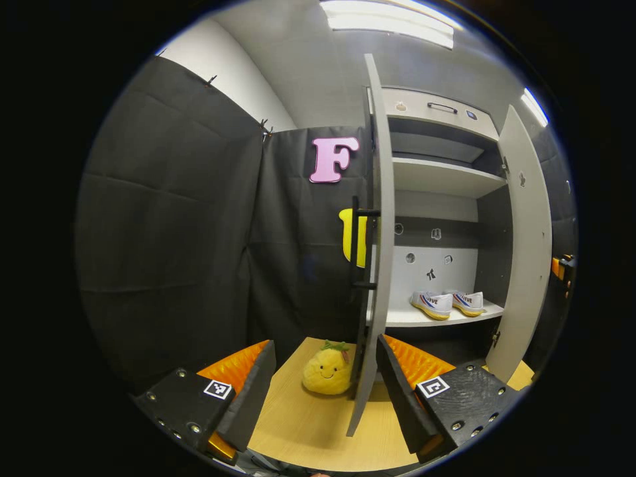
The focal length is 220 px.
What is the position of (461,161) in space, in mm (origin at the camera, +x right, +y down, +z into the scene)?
(713, -443, 812)

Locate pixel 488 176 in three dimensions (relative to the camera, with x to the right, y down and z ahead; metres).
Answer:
(0.535, -0.226, 0.476)

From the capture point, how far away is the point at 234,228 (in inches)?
46.08

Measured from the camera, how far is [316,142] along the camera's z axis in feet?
4.13

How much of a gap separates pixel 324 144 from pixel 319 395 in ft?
4.90

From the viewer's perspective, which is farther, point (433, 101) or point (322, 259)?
point (322, 259)

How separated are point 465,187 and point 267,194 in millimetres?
1077

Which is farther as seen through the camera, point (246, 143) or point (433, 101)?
point (246, 143)

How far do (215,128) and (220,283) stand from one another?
1.01m

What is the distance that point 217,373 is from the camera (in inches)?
3.32

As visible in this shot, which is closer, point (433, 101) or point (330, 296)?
point (433, 101)

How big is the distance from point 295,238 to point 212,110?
3.350ft

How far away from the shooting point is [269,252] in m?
1.20

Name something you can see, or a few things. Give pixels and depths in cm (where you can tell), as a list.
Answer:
- wood-look floor [311,424]
- plush toy [328,371]: 57.4 cm
- pale shoe cabinet [437,179]: 58.9 cm

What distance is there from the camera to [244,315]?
1197 mm

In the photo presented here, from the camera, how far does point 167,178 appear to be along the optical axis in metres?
0.74

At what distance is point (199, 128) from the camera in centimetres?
86.1

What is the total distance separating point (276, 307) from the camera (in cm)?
115.7
